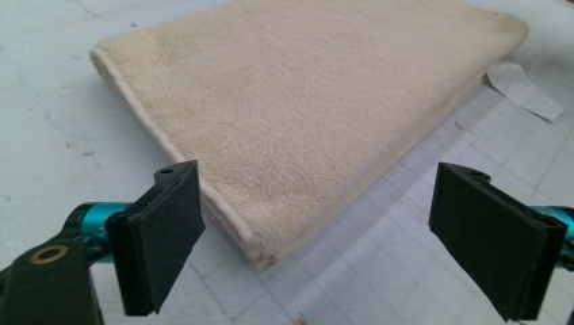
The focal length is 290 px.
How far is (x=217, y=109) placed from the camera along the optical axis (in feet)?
0.562

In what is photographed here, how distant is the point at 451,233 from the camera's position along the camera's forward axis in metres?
0.089

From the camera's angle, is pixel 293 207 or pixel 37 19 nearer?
pixel 293 207

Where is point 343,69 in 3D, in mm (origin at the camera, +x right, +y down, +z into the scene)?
(40, -67, 210)

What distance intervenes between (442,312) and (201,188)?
13.0 cm

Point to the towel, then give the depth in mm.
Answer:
[305, 102], 183 mm

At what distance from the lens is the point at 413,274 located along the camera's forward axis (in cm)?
15.1

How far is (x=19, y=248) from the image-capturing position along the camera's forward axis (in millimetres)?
134

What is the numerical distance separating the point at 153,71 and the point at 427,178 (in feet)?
0.617

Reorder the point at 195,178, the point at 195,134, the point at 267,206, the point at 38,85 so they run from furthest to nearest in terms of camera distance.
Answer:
the point at 38,85 → the point at 195,134 → the point at 267,206 → the point at 195,178

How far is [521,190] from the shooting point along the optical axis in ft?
0.641

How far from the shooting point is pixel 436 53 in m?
0.238

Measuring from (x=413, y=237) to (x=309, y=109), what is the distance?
0.313 feet

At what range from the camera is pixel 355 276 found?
14.6 centimetres

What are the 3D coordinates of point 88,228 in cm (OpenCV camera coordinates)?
(-4.9, 1.6, 7.2)

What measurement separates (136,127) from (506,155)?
0.852ft

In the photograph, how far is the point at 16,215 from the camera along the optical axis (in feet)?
0.469

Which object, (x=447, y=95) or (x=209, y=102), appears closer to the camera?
(x=209, y=102)
